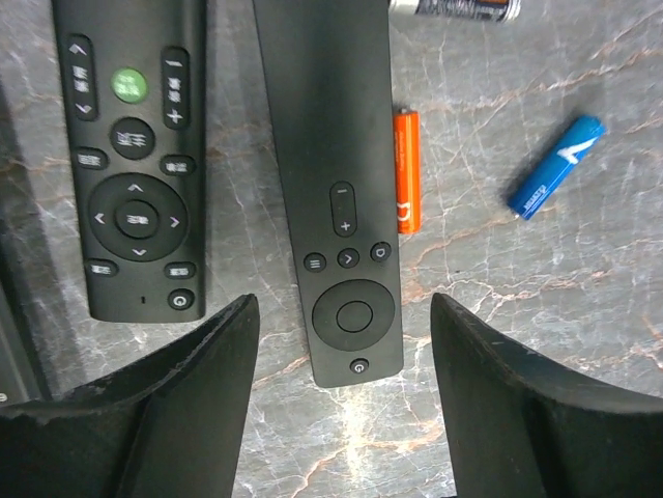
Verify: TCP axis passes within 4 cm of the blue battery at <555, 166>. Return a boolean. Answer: False
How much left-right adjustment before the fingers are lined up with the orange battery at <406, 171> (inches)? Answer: Roughly 0.9 in to the right.
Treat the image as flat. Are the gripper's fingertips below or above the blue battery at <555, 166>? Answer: The gripper's fingertips appear below the blue battery at <555, 166> in the image.
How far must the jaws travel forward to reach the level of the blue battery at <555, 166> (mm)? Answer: 46 mm ahead.
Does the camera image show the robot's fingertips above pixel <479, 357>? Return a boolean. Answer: True.
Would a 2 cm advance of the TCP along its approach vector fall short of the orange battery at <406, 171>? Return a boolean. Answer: True
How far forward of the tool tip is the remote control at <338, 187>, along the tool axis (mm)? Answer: About 29 mm.
